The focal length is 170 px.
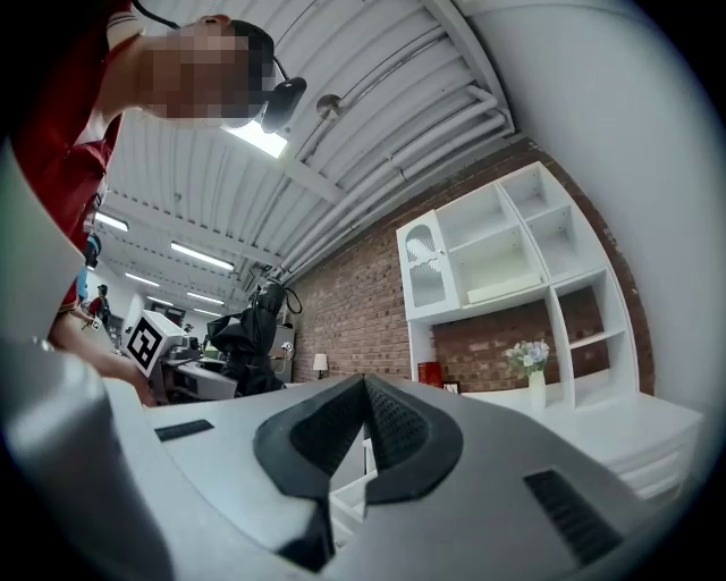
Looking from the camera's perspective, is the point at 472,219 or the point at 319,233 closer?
the point at 472,219

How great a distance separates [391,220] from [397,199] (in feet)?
0.784

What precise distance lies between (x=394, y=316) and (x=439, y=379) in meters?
0.642

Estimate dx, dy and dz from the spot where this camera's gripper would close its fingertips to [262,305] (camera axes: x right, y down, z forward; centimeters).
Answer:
(-15.7, -2.2, 14.5)

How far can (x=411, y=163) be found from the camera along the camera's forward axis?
4.407 ft

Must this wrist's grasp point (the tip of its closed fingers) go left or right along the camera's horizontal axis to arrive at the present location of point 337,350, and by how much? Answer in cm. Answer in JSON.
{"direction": "left", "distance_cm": 29.0}

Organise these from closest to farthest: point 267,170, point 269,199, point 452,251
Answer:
point 452,251
point 267,170
point 269,199

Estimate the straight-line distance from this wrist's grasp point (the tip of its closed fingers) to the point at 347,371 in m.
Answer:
1.704

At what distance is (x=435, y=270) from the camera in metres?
0.902

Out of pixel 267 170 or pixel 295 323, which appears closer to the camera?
pixel 267 170

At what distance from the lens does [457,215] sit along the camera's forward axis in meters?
1.013

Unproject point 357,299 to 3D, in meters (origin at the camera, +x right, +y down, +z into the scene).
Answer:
(-0.069, 0.130, 1.810)

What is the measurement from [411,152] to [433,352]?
5.108 ft

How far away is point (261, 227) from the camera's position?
2.482 m

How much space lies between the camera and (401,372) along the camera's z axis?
120.9cm

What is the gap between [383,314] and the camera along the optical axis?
1.495m

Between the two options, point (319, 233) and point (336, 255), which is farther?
point (336, 255)

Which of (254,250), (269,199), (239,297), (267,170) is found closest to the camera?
(267,170)

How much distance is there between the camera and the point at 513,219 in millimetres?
698

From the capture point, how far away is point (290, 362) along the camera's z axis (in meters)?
2.372

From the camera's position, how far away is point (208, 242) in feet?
7.734

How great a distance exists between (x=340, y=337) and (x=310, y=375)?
0.778 meters

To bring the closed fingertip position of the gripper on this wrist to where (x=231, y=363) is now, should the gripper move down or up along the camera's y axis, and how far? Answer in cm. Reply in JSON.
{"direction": "down", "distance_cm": 5.4}

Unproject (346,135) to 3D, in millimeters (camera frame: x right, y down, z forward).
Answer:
(-177, -1501, 1364)

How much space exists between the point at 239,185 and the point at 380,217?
1878 millimetres

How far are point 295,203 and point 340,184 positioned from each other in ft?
2.295

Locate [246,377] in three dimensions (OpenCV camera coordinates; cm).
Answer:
(-15.5, 11.9, 18.3)
